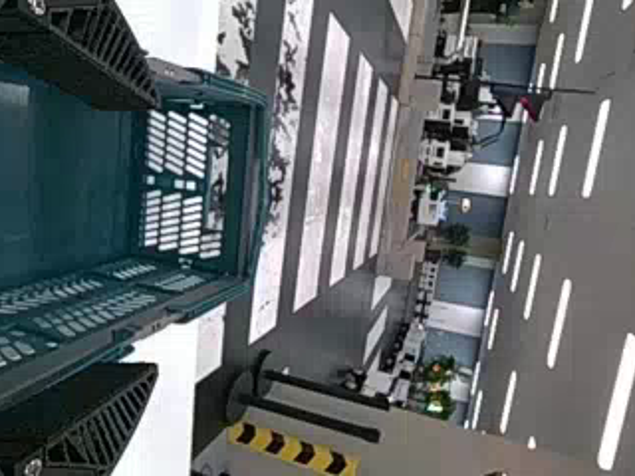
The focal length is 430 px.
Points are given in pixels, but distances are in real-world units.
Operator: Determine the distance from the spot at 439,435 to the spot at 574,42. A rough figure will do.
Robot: 8.2 m
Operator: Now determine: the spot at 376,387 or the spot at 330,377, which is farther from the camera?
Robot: The spot at 376,387
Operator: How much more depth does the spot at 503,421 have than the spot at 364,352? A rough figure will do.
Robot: 1.3 m
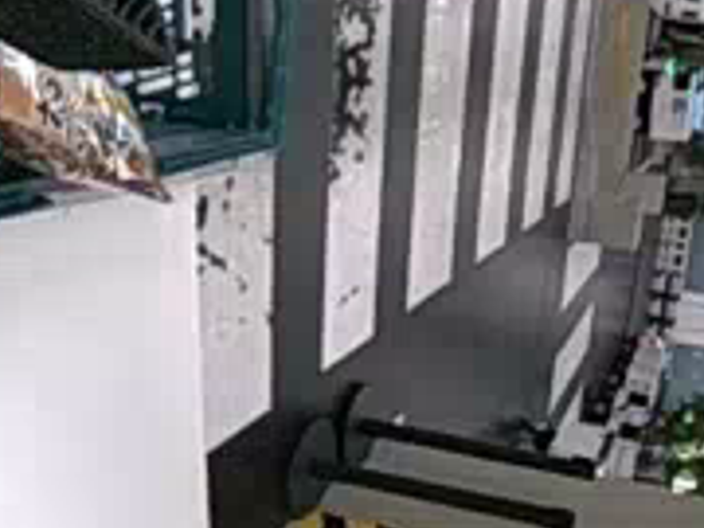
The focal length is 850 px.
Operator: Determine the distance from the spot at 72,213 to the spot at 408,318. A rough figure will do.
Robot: 3.0 m
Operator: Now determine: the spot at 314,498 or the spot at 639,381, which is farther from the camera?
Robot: The spot at 639,381
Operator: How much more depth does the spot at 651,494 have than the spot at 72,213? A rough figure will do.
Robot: 2.4 m
